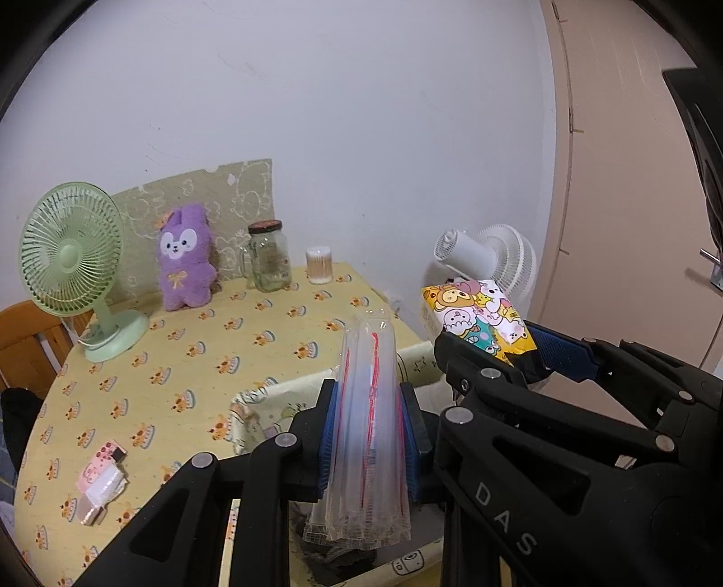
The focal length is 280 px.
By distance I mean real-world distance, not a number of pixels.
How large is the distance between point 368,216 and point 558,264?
829 millimetres

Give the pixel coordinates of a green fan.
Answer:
(72, 267)

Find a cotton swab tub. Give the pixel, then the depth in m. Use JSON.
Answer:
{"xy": [319, 266], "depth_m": 0.582}

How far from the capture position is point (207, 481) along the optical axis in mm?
53

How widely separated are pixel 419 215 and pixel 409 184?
98 millimetres

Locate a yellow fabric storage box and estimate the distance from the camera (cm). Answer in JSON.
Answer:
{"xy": [257, 401], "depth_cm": 18.9}

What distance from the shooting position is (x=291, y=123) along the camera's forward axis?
0.512 m

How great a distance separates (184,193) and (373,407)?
2.125 feet

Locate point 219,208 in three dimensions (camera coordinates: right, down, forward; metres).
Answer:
(-0.332, -0.247, 0.545)

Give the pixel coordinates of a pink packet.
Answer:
[102,483]

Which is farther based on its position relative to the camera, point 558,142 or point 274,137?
point 558,142

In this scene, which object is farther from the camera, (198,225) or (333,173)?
(333,173)

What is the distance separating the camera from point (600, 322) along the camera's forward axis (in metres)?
0.783

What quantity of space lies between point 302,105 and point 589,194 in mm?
1002

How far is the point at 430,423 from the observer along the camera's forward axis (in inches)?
3.28

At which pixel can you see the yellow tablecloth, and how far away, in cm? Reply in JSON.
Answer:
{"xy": [180, 361], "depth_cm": 36.5}

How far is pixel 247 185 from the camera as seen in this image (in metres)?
0.548

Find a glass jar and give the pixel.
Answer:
[268, 257]

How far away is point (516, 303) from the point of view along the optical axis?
63.2 cm

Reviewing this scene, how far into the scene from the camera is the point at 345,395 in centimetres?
10.4

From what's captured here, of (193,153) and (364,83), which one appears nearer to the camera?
(193,153)

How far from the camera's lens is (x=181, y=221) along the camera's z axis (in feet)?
1.590

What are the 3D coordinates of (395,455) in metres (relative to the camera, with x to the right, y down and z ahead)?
(0.010, 0.046, 0.083)
